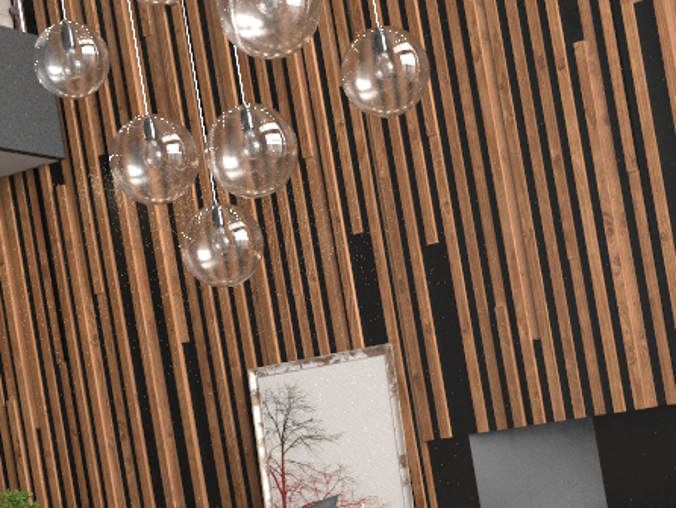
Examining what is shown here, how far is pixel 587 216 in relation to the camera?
18.1ft

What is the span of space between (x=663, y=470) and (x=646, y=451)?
111 mm

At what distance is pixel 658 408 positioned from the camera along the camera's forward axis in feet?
19.1

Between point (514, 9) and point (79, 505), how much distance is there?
3.15 m

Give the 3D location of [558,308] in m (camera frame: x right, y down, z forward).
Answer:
(0.91, 0.23, 5.55)

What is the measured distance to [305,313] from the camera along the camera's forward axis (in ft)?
19.8

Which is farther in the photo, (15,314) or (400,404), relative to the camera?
(15,314)

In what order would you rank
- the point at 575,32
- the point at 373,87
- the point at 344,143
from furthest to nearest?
the point at 344,143
the point at 575,32
the point at 373,87

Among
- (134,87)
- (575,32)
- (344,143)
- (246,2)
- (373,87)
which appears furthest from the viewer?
(134,87)

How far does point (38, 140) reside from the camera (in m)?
6.42

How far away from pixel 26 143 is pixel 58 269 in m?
0.65

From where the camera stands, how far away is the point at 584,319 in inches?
217

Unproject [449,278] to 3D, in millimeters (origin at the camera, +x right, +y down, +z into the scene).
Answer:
(479, 110, 5768)

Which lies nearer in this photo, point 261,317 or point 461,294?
point 461,294

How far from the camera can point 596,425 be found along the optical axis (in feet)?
19.4

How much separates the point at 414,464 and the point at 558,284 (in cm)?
101

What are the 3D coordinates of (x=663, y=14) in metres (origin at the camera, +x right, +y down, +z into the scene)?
(1.28, -0.93, 5.41)

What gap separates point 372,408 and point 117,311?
142cm

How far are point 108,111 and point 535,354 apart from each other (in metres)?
2.40

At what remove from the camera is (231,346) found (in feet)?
20.2

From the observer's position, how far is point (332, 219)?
5975 millimetres

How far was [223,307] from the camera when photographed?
20.3 ft

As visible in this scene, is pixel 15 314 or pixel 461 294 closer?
pixel 461 294
